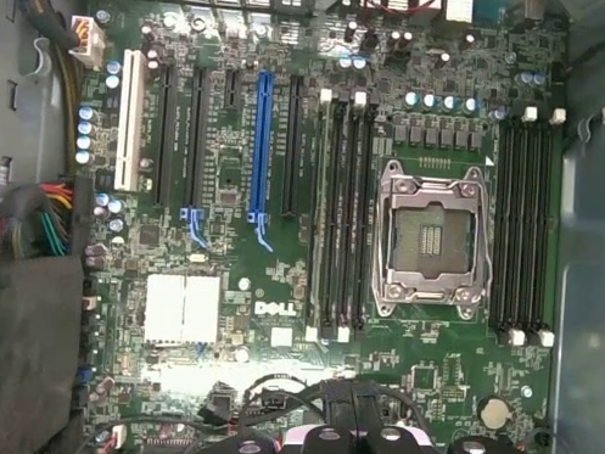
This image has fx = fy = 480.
lens-to-spot at pixel (421, 105) distance: 0.322 metres
camera proximity the spot at pixel (304, 253) vs the spot at pixel (424, 450): the spot at pixel (424, 450)
closest to lens, the spot at pixel (65, 336) or the spot at pixel (255, 65): the spot at pixel (65, 336)
range the spot at pixel (304, 253) to the spot at pixel (65, 336): 0.148 metres
the spot at pixel (252, 27) distance from viewpoint: 0.318 metres
the spot at pixel (100, 194) camera depth: 0.307 metres
